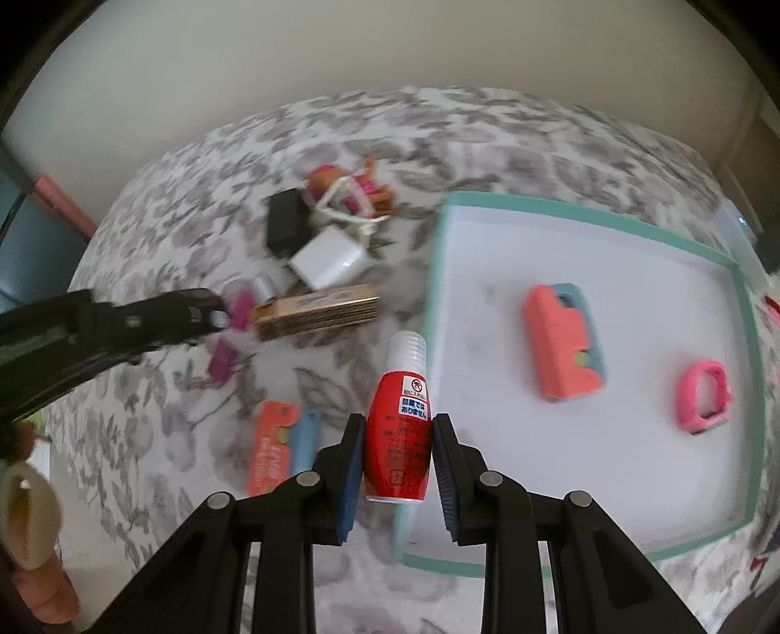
the red glue bottle breadth: 23 millimetres
the red glue bottle range from camera: 99 millimetres
the white cap at pixel [407, 350] depth (from camera): 128 millimetres
the white cap at pixel [407, 350] width across: 17 millimetres
